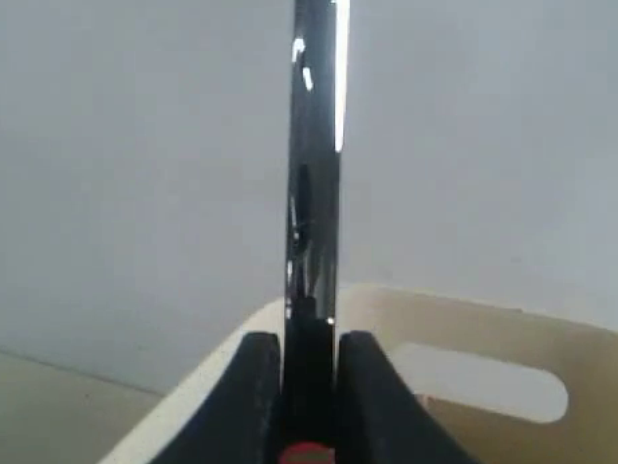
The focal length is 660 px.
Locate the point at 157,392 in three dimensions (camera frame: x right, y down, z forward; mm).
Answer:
(-100, 105, 443)

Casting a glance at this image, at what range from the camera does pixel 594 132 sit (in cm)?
28.5

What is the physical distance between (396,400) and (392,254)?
25.4cm

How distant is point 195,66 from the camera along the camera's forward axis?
34.0 cm

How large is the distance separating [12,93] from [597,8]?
0.318 m

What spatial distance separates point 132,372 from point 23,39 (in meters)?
0.220

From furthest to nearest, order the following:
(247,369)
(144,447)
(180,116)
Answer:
(180,116)
(144,447)
(247,369)

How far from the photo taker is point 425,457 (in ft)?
0.258

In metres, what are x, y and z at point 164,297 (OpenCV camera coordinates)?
(-0.090, 0.040, 0.411)

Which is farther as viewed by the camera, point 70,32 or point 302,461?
point 70,32

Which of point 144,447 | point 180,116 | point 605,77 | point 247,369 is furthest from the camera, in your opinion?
point 180,116

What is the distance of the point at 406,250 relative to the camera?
0.340 metres

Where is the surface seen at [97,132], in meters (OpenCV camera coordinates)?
(-0.123, -0.058, 0.380)

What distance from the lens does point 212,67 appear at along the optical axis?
1.104 ft

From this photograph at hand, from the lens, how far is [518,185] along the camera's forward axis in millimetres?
306

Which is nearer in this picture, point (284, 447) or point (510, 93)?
point (284, 447)

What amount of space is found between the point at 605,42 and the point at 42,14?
11.28 inches

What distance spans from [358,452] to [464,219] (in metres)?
0.245

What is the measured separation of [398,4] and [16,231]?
0.291 metres

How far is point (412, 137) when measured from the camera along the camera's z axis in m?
0.314

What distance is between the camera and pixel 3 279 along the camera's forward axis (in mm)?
457

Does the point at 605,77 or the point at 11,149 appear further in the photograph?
the point at 11,149

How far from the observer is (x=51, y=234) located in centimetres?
42.5
